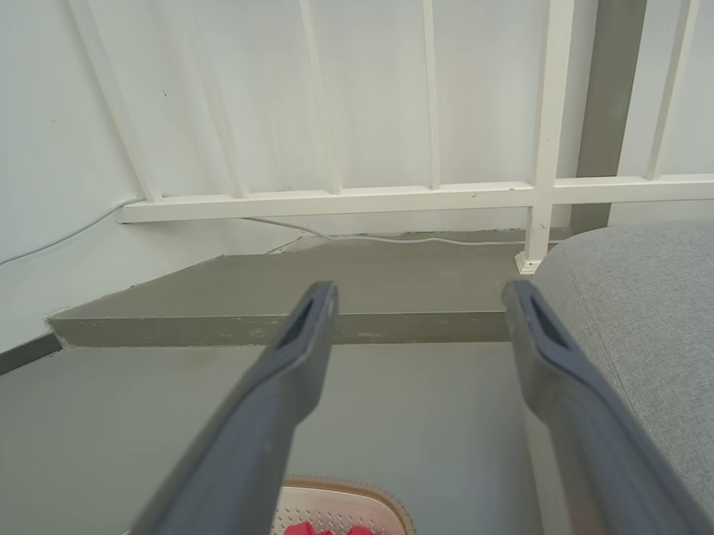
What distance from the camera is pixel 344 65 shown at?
93.6cm

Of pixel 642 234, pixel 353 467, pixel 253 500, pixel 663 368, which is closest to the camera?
pixel 253 500

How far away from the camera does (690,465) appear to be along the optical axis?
21.9 cm

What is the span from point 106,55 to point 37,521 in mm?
755

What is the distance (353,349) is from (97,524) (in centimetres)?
45.3

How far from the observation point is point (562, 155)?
3.149 ft

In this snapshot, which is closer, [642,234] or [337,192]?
[642,234]

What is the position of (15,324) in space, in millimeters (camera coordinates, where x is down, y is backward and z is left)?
(114, -899, 682)

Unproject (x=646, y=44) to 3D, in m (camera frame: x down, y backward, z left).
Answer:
(-0.445, -0.748, -0.573)

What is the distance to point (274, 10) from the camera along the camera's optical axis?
0.897 m

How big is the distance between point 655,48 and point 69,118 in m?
1.133

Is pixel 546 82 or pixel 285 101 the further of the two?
pixel 285 101

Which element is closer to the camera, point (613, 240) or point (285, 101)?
point (613, 240)

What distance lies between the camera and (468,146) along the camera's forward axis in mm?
980

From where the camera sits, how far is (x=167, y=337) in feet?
2.965

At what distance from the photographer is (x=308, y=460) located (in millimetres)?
632

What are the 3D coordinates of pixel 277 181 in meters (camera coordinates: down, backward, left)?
(-0.221, -1.106, 0.200)

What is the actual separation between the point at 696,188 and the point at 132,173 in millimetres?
1102

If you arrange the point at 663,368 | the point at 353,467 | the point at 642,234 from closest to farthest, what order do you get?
the point at 663,368, the point at 642,234, the point at 353,467

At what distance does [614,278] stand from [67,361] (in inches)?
40.12

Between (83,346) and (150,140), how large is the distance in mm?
464

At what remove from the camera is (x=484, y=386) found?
690 millimetres

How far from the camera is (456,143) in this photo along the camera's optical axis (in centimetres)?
98.1
